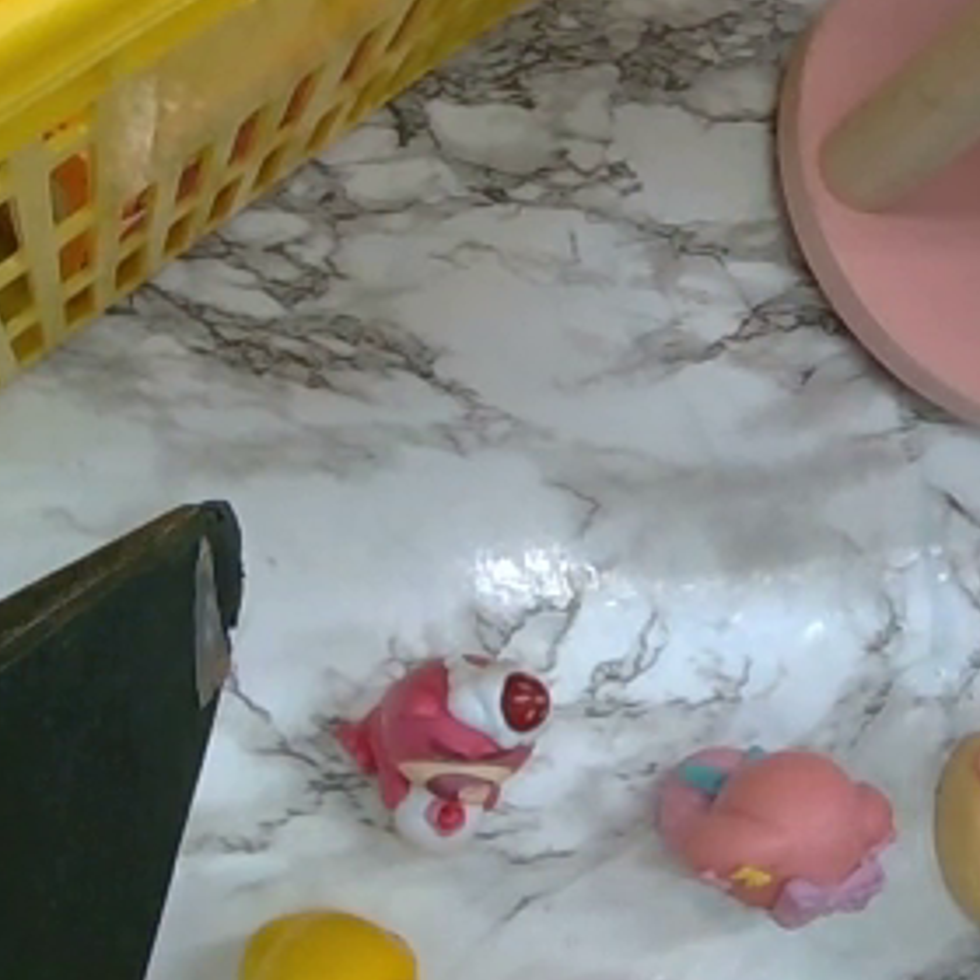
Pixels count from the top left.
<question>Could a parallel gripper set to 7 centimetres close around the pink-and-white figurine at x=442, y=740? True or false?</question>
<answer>true</answer>
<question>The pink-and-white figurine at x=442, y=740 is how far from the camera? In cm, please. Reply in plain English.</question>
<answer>Close to 31.5 centimetres.</answer>
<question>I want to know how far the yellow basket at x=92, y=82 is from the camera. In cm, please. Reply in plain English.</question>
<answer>The depth is 15.2 centimetres.</answer>
